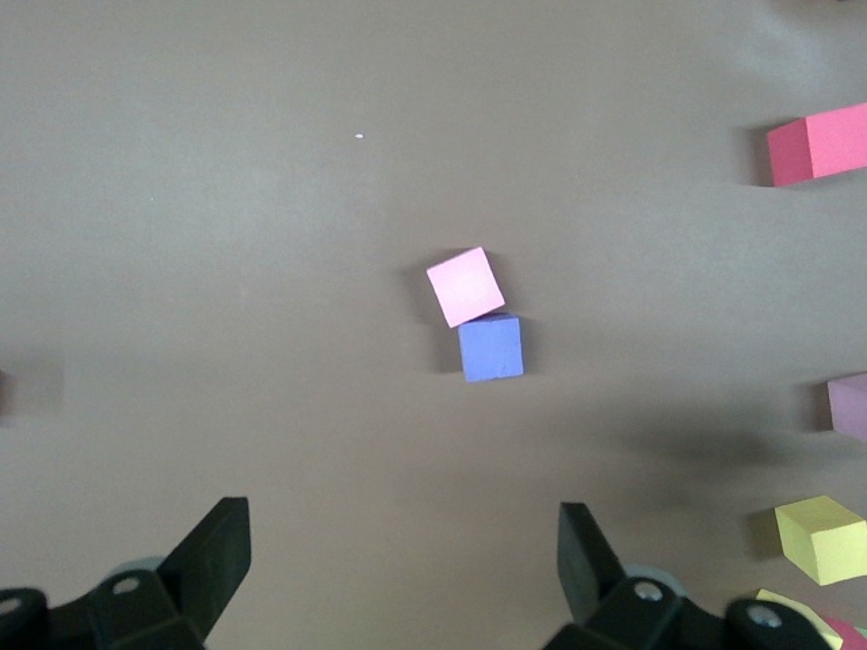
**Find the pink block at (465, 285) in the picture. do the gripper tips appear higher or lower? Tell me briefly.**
In the picture, the gripper tips appear lower than the pink block at (465, 285).

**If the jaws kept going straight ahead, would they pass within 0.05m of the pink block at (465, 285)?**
No.

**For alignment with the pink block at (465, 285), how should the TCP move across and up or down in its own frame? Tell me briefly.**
You'd move 0.037m to the right and 0.076m up.

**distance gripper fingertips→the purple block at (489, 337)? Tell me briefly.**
The fingertips are 0.372m from the purple block at (489, 337).

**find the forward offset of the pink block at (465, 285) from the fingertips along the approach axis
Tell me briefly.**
The pink block at (465, 285): 0.363m.

